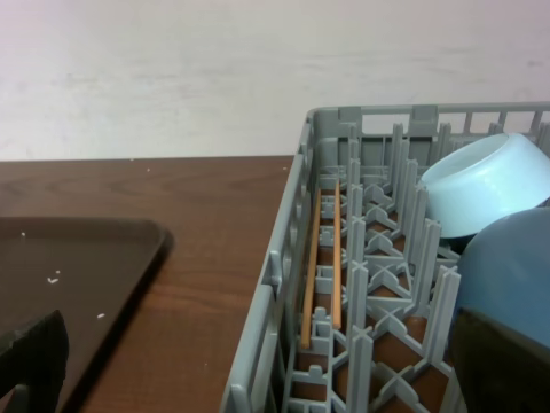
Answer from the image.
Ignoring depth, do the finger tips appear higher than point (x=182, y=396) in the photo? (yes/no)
yes
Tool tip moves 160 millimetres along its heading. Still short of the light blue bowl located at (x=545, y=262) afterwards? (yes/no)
no
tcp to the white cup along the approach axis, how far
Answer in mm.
203 millimetres
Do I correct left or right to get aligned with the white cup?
right
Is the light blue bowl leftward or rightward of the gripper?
right
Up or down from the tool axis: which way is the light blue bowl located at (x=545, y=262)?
down
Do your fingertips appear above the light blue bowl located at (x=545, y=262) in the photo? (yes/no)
no
